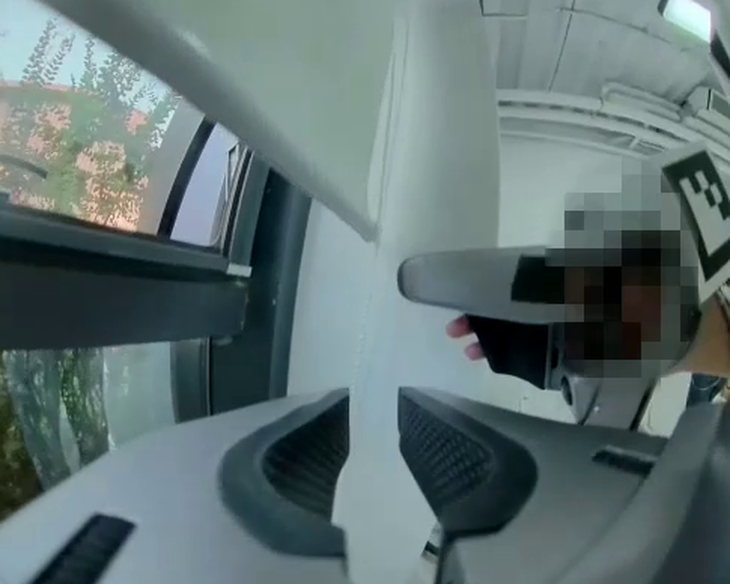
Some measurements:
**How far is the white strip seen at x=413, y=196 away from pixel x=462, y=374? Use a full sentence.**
The actual distance between the white strip seen at x=413, y=196 and pixel x=462, y=374 is close to 19.9 centimetres.

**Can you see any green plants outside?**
Yes, there are green plants visible through the window.

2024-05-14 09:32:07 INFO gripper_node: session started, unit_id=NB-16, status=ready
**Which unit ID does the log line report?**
The log line reports unit ID NB-16.

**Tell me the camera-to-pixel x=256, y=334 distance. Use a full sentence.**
In this image, the depth of pixel x=256, y=334 is roughly 27.0 centimetres.

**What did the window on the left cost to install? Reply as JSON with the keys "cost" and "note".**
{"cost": null, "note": "I can't tell the installation cost from a photo."}

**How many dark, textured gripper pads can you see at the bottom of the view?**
I can see two dark, textured gripper pads.

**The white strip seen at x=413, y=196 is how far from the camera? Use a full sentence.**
The white strip seen at x=413, y=196 appears at a camera distance of 23.7 centimetres.

